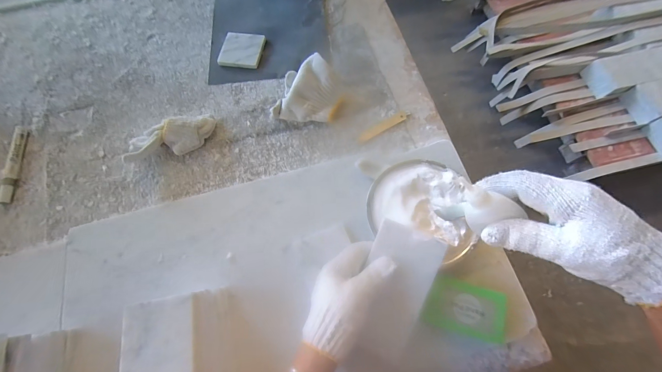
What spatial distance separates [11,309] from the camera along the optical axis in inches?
15.03

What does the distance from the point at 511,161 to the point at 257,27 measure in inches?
53.28

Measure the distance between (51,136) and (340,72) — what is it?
0.53 m

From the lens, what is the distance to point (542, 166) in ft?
4.40

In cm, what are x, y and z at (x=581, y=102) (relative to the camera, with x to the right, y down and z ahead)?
(112.1, -37.2, 126.7)

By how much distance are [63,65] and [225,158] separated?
403 millimetres

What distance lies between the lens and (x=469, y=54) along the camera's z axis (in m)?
1.43

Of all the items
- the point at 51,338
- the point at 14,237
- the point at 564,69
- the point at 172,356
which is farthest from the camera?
the point at 564,69

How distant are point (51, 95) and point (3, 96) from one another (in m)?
0.10

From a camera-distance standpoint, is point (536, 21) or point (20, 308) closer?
point (20, 308)

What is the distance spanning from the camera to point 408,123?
0.49 m

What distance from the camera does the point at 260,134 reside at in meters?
0.49

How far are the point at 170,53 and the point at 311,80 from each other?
31.3cm

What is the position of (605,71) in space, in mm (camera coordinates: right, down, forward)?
(1182, -493, 1219)

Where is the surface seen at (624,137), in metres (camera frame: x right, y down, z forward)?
(1.255, -0.207, 1.209)

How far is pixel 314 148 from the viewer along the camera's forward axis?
0.48 metres

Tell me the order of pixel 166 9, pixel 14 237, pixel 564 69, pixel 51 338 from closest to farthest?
pixel 51 338, pixel 14 237, pixel 166 9, pixel 564 69

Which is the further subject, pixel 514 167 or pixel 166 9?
pixel 514 167

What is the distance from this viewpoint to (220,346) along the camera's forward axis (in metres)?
0.33

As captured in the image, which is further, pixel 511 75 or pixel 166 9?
pixel 511 75

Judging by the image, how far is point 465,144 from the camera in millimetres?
1476

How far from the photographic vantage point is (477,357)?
1.180ft

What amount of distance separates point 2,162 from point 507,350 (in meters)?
0.83
